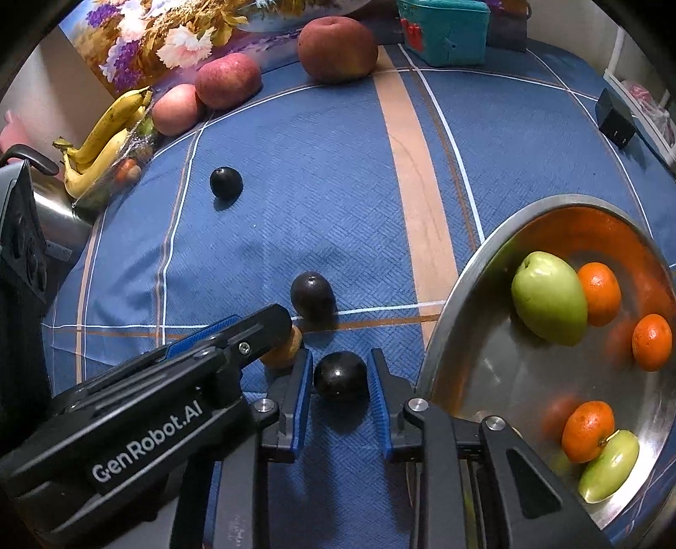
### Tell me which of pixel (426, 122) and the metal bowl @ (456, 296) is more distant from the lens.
pixel (426, 122)

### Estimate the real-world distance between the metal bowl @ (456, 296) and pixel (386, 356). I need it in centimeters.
5.1 cm

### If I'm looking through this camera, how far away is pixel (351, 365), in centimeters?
11.7 cm

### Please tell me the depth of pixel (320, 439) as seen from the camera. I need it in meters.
0.129 m

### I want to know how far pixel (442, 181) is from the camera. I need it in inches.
5.7 in

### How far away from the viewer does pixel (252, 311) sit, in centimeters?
15.6 cm

